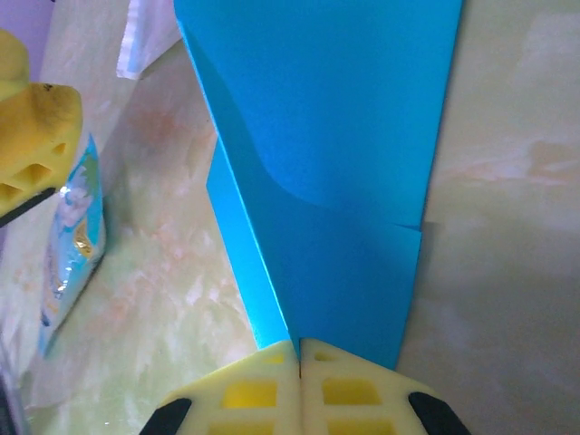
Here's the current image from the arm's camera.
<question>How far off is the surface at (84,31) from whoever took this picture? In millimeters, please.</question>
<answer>351 mm.</answer>
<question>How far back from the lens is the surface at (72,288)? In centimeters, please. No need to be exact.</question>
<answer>23 cm.</answer>
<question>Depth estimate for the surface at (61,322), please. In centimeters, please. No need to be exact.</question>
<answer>26 cm.</answer>
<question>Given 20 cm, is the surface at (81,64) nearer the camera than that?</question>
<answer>No.</answer>
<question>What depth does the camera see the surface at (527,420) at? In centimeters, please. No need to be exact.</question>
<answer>7 cm.</answer>
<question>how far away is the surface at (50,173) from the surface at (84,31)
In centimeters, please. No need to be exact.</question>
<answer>31 cm.</answer>
